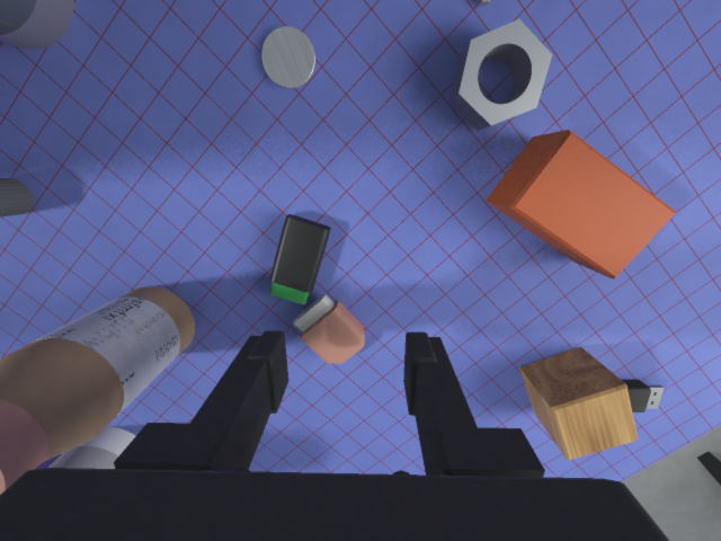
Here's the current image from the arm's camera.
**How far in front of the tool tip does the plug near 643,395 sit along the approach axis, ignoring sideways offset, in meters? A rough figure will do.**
0.03

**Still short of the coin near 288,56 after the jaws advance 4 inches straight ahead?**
nope

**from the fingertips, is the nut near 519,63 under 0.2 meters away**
yep

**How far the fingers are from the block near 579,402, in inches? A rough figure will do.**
4

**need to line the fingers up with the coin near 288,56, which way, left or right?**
left

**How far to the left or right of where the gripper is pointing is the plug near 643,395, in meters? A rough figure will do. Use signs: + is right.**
+0.16

